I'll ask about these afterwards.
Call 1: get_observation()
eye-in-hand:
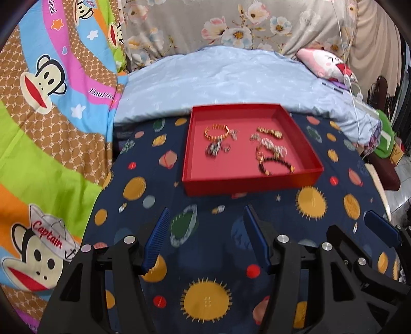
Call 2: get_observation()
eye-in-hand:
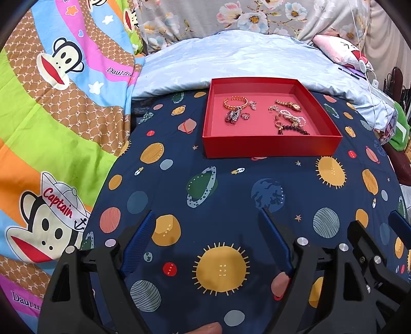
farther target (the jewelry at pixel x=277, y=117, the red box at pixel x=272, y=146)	jewelry
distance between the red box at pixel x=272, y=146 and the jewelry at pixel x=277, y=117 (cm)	11.7
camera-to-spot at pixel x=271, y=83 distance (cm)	35.6
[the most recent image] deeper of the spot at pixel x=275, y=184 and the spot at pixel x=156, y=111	spot at pixel x=156, y=111
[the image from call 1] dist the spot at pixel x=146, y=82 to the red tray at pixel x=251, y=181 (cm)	66.1
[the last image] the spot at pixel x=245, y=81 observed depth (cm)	36.5
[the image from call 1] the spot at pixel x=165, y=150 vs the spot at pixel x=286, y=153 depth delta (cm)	6.3
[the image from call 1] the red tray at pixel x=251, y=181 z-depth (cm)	23.3
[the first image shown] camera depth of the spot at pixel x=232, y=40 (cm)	84.4
